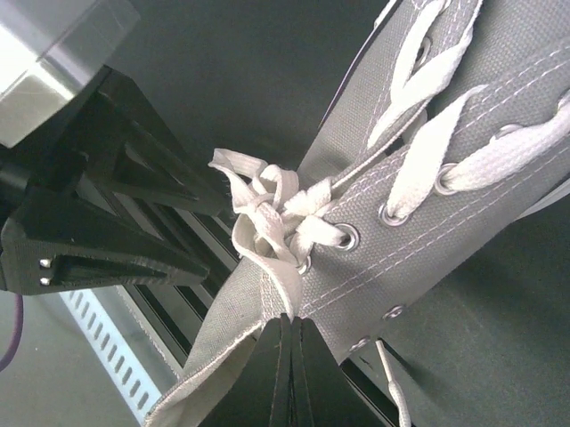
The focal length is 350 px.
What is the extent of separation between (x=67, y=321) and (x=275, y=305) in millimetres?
264

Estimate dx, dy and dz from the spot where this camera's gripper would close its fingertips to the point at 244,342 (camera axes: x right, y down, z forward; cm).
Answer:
(-1.8, 1.9, 4.7)

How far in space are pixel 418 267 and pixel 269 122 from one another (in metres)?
0.12

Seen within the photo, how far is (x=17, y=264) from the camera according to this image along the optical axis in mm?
130

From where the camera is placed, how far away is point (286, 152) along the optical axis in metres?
0.18

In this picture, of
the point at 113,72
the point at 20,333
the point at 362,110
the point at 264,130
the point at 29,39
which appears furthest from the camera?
the point at 20,333

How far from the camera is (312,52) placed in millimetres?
170

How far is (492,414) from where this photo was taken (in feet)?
0.45

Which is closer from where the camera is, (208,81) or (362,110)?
(362,110)

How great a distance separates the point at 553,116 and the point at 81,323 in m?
0.33

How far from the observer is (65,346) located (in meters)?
0.30

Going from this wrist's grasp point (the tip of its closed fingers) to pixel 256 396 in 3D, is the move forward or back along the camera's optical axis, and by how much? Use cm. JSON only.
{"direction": "back", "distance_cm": 3.6}

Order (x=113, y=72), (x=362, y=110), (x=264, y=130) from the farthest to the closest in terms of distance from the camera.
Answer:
(x=264, y=130)
(x=113, y=72)
(x=362, y=110)

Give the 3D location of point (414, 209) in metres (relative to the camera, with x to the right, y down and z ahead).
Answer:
(0.036, -0.001, 0.094)

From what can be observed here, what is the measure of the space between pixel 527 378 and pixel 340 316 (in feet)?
0.27

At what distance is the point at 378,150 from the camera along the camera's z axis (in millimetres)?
100

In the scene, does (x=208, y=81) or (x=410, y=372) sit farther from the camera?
(x=208, y=81)

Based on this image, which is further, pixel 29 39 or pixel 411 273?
pixel 411 273

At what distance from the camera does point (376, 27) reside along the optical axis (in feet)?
0.42

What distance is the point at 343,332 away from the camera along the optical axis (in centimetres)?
11.2

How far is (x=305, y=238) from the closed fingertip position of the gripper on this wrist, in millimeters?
28

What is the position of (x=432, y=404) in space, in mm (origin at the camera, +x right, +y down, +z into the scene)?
(65, 82, 148)

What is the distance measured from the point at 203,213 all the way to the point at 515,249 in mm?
146

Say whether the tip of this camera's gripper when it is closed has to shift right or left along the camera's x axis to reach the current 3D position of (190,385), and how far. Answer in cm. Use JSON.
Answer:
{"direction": "left", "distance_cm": 3.9}

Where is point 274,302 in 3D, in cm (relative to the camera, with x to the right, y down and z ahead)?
(-0.2, 3.0, 11.9)

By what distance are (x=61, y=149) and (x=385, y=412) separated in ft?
0.59

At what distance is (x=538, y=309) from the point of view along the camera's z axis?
0.417ft
